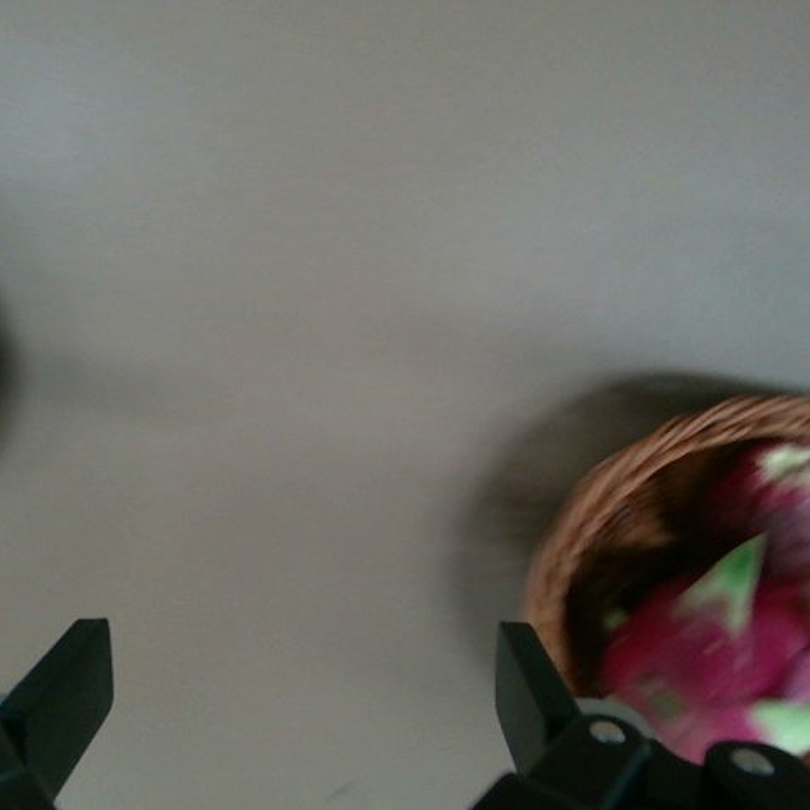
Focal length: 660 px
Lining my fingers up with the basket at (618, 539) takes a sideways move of 6.7 in to the right.
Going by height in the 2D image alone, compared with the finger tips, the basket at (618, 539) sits higher.
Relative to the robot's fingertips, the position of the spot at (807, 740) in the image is lower.
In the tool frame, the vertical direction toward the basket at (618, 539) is down.
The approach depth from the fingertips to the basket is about 8.5 in.
